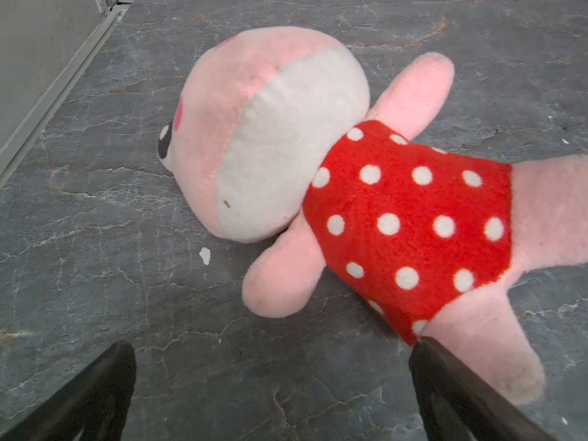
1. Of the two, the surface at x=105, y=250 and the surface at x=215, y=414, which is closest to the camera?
surface at x=215, y=414
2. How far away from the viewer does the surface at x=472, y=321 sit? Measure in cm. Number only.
10.6
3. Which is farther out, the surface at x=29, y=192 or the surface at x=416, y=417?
surface at x=29, y=192
